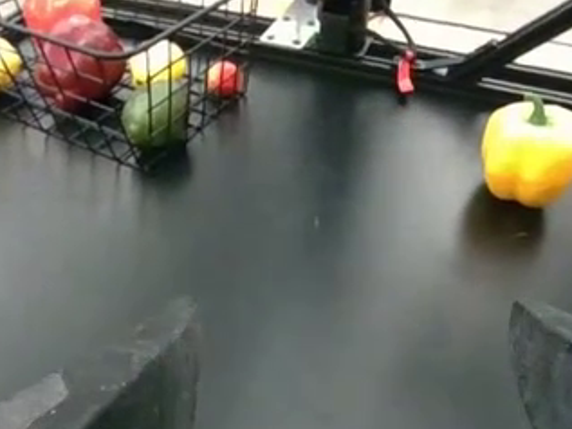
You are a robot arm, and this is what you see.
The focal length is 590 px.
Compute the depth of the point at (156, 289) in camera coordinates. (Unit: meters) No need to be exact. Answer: 0.40 m.
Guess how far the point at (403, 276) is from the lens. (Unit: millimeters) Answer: 419 mm.
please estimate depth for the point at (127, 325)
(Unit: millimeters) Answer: 382 mm.
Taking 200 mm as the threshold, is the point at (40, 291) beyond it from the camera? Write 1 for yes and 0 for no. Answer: 1
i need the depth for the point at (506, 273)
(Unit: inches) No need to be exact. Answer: 17 in.
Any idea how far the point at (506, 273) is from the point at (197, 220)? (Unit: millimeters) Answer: 237 mm.
